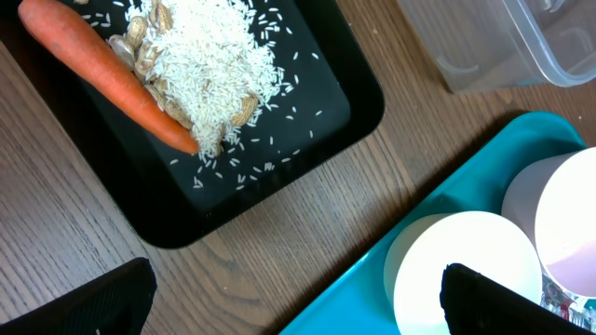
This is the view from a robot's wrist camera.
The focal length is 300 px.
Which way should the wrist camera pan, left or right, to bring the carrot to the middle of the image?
left
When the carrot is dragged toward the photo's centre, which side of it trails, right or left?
left
